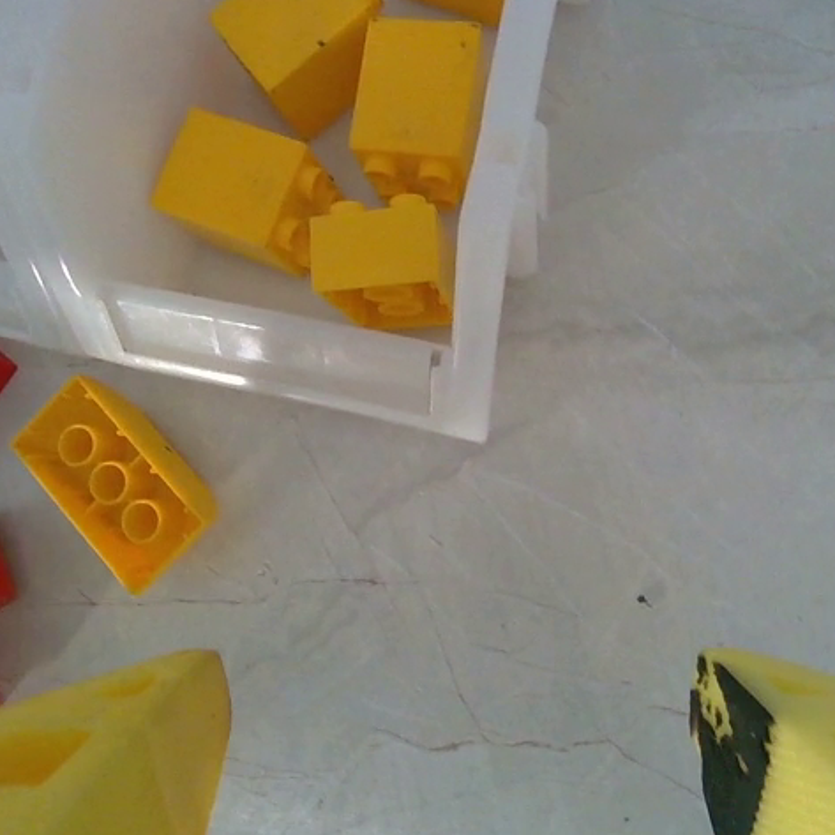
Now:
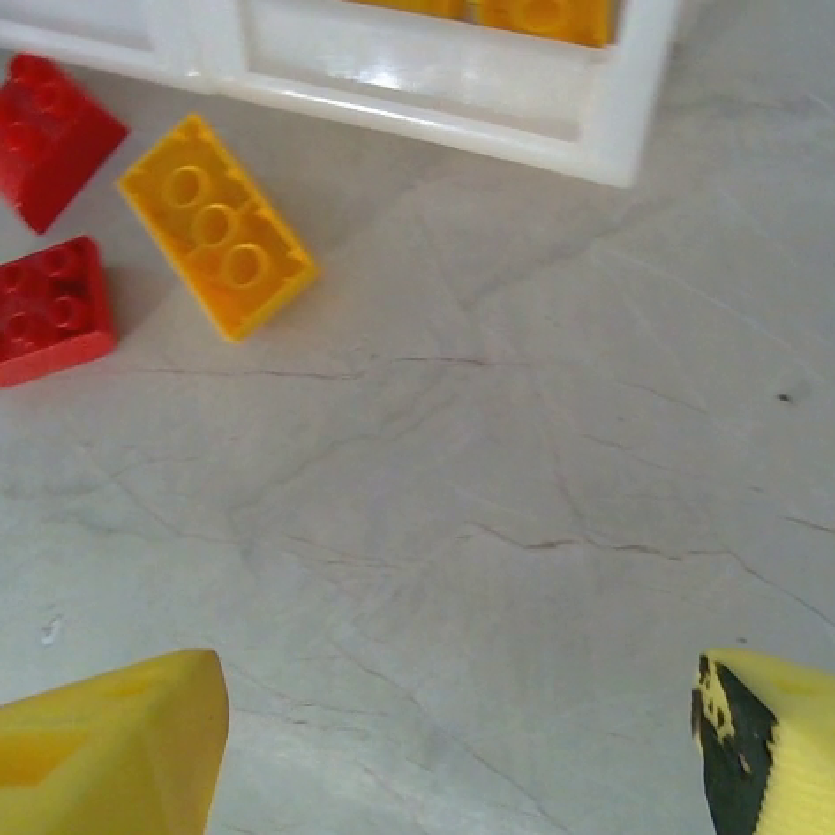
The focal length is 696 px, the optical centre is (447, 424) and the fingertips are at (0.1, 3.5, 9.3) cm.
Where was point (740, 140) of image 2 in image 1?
[583, 363]
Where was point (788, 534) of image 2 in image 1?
[656, 720]
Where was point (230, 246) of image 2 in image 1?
[126, 502]
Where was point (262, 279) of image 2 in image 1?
[160, 535]
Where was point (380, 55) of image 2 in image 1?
[243, 342]
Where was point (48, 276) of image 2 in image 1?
out of view
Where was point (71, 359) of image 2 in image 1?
out of view
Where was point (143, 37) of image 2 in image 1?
[16, 320]
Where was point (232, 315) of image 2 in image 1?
[133, 571]
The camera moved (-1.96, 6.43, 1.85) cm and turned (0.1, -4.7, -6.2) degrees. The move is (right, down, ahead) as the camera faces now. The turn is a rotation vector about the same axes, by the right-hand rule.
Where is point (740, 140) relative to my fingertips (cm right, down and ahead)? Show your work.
In image 1: (583, 363)
Lens distortion: small
Without the rotation = (583, 363) rotated by (-0.1, 4.7, 6.2) degrees = (649, 381)
Shift in y = 381 - 140 = 241 px
Pixels from centre = 381 - 424 = -43 px
Depth = (focal length * move down - pixels from centre * move ahead) / shift = (696 * 6.43 - (-43) * 1.85) / 241 = (4475.28 - (-79.55)) / 241 = 4554.83 / 241 = 18.9 cm
Right of the camera: about 8.1 cm
Down from the camera: about -7.8 cm
Offset = (right, down, depth) - fingertips = (8.1, -7.8, 18.9) - (0.1, 3.5, 9.3) = (8.0, -11.3, 9.6) cm
If I closed now, would that point be between the fingertips? no
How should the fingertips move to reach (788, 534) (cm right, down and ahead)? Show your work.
In image 1: (656, 720)
Lens distortion: small
Without the rotation = (656, 720) rotated by (-0.1, 4.7, 6.2) degrees = (685, 754)
Shift in y = 754 - 534 = 220 px
Pixels from centre = 754 - 424 = 330 px
Depth = (focal length * move down - pixels from centre * move ahead) / shift = (696 * 6.43 - 330 * 1.85) / 220 = (4475.28 - 610.5) / 220 = 3864.78 / 220 = 17.6 cm
Right of the camera = (x - centre x) * depth / focal length = (788 - 447) * 17.6 / 696 = 8.6 cm
Down from the camera = (y - centre y) * depth / focal length = (534 - 424) * 17.6 / 696 = 2.8 cm
Offset = (right, down, depth) - fingertips = (8.6, 2.8, 17.6) - (0.1, 3.5, 9.3) = (8.5, -0.7, 8.3) cm
If I closed now, would that point be between the fingertips? no
